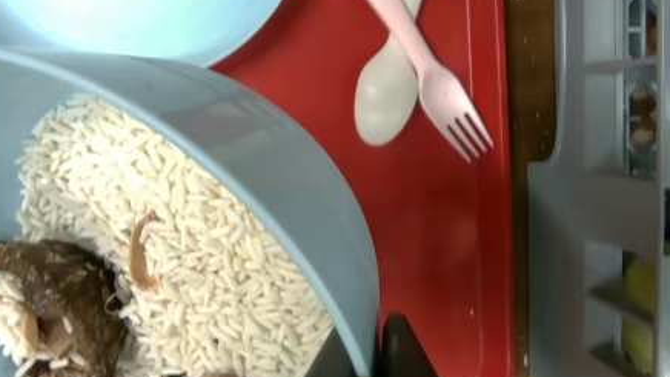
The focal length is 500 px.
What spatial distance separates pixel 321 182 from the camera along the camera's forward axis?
0.324 ft

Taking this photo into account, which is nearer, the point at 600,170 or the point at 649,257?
the point at 649,257

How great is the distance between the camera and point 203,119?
3.10 inches

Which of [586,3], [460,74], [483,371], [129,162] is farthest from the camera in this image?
[483,371]

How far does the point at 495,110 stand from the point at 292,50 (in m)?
0.116

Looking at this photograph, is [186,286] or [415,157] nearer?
[186,286]

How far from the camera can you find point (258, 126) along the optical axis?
9.2 cm

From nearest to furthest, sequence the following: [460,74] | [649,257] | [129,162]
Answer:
[129,162] → [649,257] → [460,74]

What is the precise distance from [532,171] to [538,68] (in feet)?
0.202

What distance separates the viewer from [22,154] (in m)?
0.115

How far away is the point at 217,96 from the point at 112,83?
0.023 meters

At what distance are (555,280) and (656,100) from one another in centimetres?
12.0

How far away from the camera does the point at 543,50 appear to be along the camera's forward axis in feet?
0.931

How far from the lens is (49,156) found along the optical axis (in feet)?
0.377

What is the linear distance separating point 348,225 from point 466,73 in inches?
8.16

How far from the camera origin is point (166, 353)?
121mm

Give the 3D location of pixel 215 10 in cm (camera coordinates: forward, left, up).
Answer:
(25.5, 6.0, 9.1)

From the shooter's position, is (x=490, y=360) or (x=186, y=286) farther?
(x=490, y=360)

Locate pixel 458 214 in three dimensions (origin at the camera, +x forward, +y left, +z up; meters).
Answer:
(0.286, -0.072, -0.015)

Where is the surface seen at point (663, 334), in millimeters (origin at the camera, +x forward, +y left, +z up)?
(204, -140, -63)

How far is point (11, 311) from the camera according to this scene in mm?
115

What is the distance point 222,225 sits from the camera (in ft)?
0.367

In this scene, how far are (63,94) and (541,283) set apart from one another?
0.264 m
